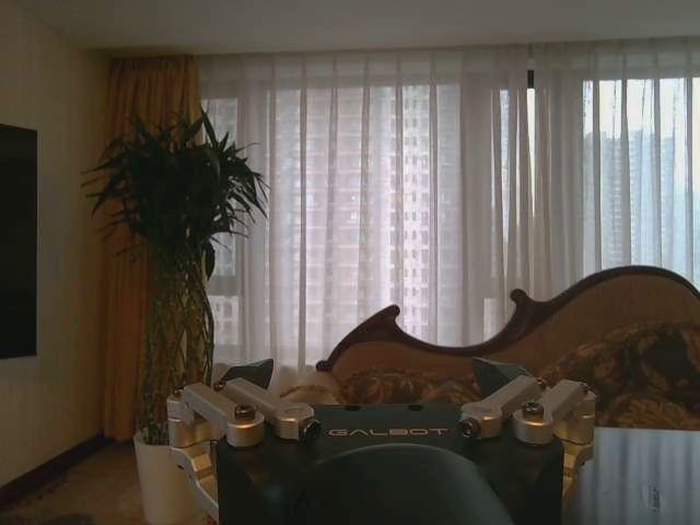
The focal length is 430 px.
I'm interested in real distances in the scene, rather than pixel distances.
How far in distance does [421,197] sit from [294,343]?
1.146 metres

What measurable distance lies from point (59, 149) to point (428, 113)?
1998 millimetres

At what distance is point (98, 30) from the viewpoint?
213.6cm

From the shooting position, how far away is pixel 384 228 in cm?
253.6

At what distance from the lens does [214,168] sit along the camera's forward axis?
5.419 feet

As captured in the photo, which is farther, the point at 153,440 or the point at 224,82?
the point at 224,82

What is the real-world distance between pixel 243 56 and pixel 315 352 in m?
1.844

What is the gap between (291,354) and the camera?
8.439 feet

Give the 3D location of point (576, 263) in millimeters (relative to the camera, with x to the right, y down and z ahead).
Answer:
(1300, -28, 2468)

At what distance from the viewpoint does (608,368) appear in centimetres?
159.5

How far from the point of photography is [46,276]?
2.125 m

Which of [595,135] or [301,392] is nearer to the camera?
[301,392]

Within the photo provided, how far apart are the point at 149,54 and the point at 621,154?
109.13 inches

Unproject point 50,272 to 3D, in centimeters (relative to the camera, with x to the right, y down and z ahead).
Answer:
(-151.6, 2.5, 215.3)

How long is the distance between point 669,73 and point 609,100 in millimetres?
356

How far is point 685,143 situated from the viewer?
2425 millimetres

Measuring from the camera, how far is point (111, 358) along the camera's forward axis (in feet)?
8.092

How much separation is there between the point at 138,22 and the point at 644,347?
262.9 cm

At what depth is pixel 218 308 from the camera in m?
2.606

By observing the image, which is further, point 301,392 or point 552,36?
point 552,36

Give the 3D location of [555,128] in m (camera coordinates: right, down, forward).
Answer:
(1.187, -0.813, 2.491)
